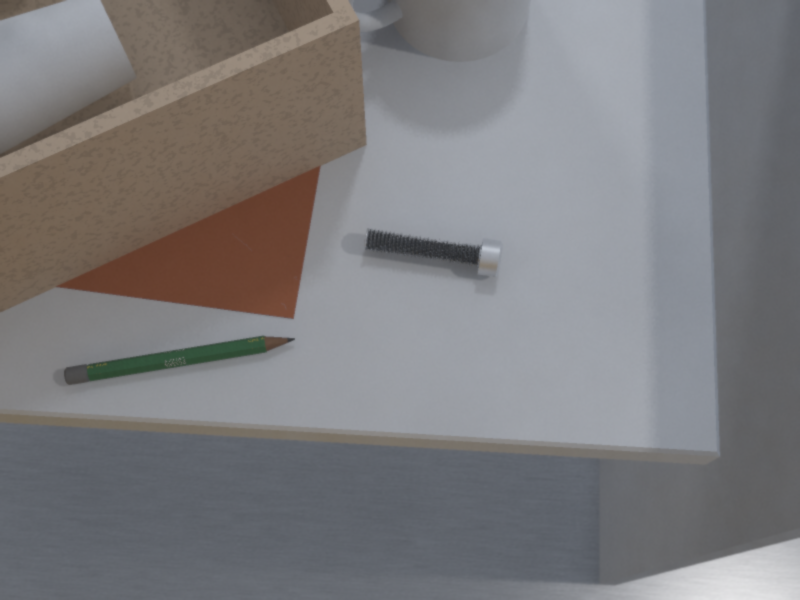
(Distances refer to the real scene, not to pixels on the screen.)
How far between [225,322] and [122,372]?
0.056 meters

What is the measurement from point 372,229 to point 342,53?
0.102 m

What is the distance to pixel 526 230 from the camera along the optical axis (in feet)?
1.818

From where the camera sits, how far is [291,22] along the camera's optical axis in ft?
1.856

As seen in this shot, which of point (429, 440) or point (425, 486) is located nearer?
point (429, 440)

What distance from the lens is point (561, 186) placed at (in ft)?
1.843

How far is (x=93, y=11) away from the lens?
52.4cm

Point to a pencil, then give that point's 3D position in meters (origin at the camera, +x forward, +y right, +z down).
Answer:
[172,359], at (0.524, -0.112, 0.029)

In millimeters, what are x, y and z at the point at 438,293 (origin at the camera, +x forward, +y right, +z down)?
(543, 20, -3)

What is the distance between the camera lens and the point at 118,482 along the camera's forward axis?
1.407m

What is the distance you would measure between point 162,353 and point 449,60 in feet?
0.725

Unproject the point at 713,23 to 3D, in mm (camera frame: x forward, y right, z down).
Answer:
(971, 285, -252)

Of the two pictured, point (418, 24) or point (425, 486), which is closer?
point (418, 24)

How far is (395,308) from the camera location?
0.541m

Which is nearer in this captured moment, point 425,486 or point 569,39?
point 569,39

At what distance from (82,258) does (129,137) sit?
0.102 m

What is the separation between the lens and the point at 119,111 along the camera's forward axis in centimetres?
44.1

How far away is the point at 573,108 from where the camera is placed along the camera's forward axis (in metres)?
0.576
